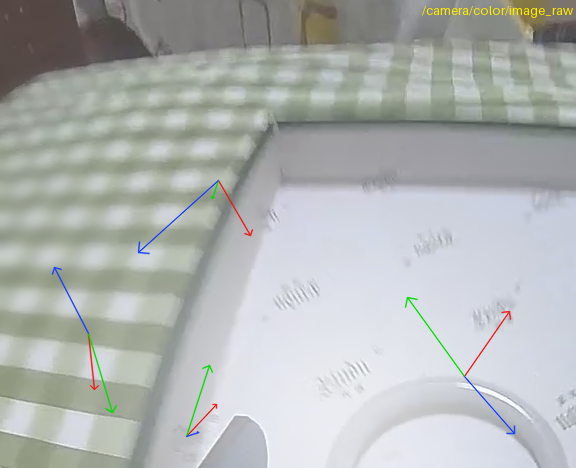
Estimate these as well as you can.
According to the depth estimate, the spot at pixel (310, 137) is 0.249 m from the camera.
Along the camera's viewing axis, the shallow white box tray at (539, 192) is 0.233 m out.
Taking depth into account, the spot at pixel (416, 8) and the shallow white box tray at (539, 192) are 0.290 m apart.
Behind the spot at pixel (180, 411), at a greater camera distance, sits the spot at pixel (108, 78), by 0.315 m.
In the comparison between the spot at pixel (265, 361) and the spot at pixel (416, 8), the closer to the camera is the spot at pixel (265, 361).
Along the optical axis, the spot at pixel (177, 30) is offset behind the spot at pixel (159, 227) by 0.850 m.
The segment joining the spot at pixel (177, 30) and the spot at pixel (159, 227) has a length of 0.967 m.
